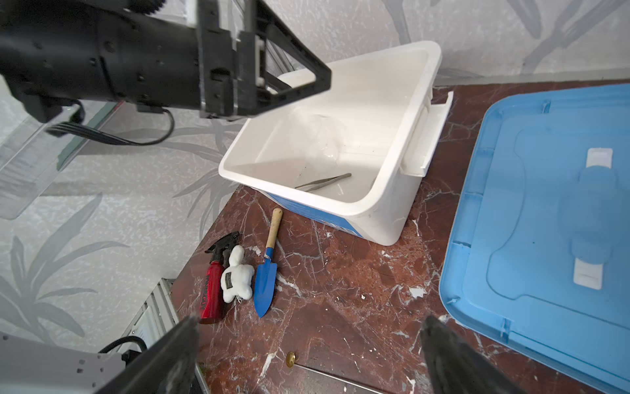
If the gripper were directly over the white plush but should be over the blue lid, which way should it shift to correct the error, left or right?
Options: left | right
right

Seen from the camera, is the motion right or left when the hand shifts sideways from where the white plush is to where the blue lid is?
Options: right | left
right

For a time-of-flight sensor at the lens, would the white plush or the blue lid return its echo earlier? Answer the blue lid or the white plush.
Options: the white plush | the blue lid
the blue lid

